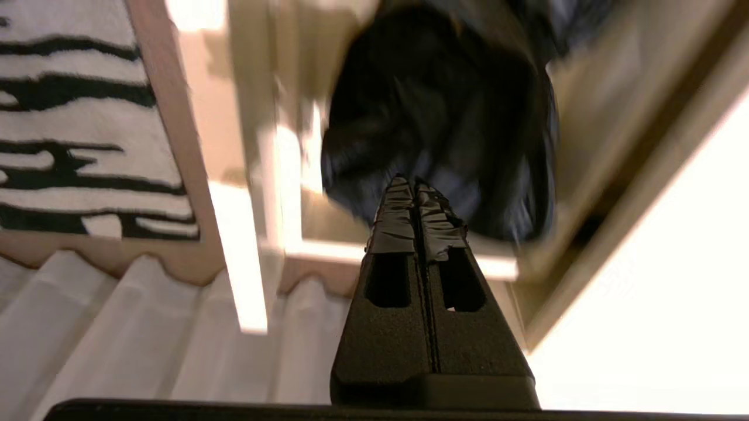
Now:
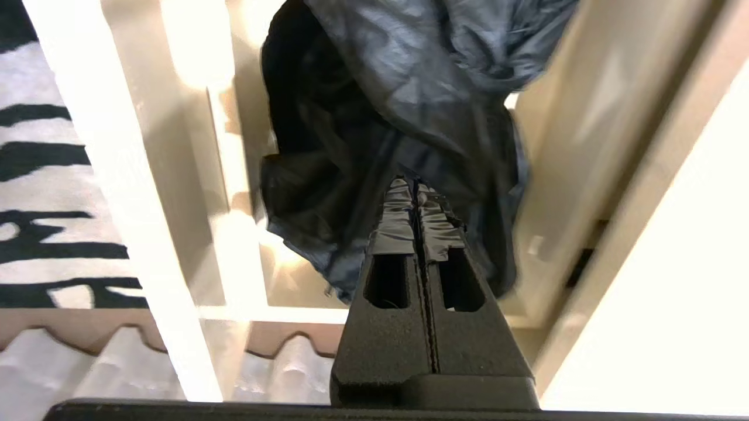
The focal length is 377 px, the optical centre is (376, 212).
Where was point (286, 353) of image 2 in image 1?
[299, 293]
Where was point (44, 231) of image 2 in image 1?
[79, 161]
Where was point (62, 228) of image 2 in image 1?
[96, 159]
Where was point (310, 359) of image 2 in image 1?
[321, 301]
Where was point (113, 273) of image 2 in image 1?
[142, 205]
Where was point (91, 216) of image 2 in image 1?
[123, 150]
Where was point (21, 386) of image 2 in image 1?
[59, 301]
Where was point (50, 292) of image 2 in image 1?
[84, 219]
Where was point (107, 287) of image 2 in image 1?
[137, 219]
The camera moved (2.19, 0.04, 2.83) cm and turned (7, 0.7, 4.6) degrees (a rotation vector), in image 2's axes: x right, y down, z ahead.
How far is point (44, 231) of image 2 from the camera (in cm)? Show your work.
In image 1: (79, 161)
Lens distortion: small
With the camera's turn undone = (79, 161) rotated by (-7, -0.7, -4.6) degrees = (72, 231)
Disparity in x = 72 - 44 = 28 px
Pixels from centre = 72 - 376 = -304 px
Depth = (focal length · move right - pixels from centre · move ahead) / disparity = (377 · 2.19 - (-304) · 2.83) / 28 = (825.63 - (-860.32)) / 28 = 1685.95 / 28 = 60.2 cm
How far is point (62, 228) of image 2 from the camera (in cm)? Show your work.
In image 1: (96, 159)
Lens distortion: small
With the camera's turn undone = (96, 159) rotated by (-7, -0.7, -4.6) degrees = (89, 228)
Disparity in x = 89 - 62 = 27 px
Pixels from centre = 89 - 376 = -287 px
Depth = (focal length · move right - pixels from centre · move ahead) / disparity = (377 · 2.19 - (-287) · 2.83) / 27 = (825.63 - (-812.21)) / 27 = 1637.84 / 27 = 60.7 cm
